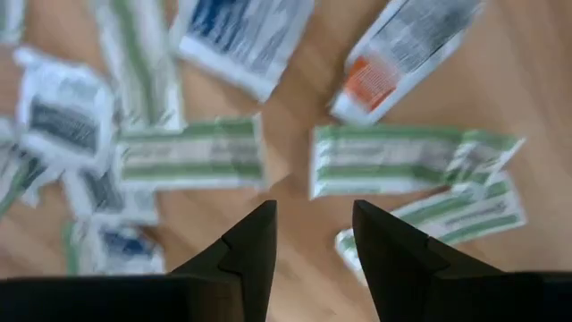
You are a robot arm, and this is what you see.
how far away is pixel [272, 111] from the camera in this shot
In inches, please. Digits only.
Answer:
5.2
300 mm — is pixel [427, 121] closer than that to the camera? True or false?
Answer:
true
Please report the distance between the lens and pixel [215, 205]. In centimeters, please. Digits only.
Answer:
16.4
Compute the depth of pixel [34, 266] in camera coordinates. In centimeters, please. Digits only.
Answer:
21.9
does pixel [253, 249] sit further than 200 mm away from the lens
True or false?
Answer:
false
